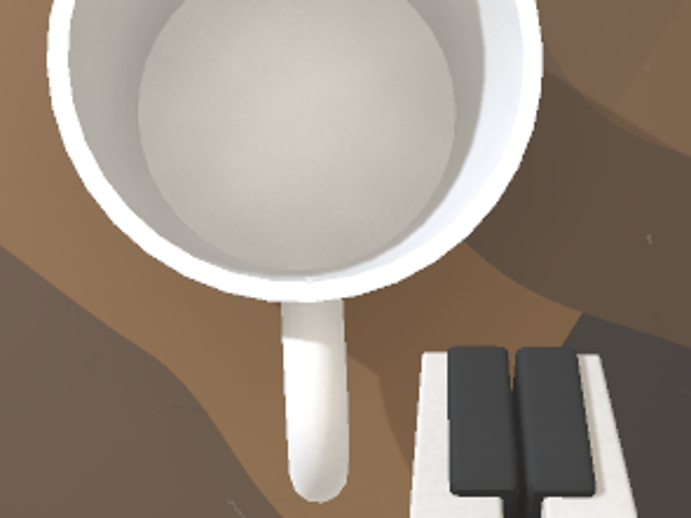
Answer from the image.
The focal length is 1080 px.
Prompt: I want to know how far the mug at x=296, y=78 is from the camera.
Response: About 9.3 inches.

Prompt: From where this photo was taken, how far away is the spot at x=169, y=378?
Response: The spot at x=169, y=378 sits about 9.4 inches away.

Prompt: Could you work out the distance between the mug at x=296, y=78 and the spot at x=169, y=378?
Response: Looks like 2.8 inches.

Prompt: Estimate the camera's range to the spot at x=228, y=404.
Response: I'd say 9.4 inches.

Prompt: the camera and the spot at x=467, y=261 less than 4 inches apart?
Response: nope

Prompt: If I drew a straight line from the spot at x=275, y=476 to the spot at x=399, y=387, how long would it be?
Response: 1.3 inches or so.

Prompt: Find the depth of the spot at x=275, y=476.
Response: It's about 9.5 inches away.

